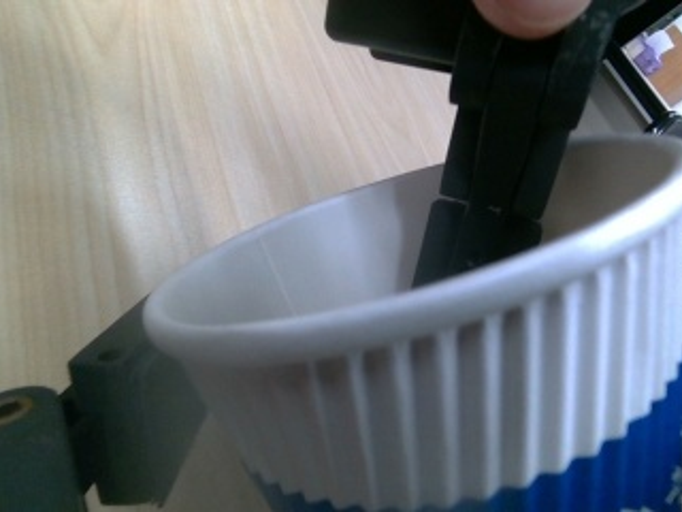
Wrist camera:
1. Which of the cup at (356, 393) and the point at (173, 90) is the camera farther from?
point at (173, 90)
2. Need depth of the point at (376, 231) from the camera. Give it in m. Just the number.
0.108
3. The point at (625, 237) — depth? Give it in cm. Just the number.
4.2
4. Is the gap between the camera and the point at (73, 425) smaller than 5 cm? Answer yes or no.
No.
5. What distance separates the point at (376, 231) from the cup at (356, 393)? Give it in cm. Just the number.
6.5
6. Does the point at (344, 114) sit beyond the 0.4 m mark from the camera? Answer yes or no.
No.
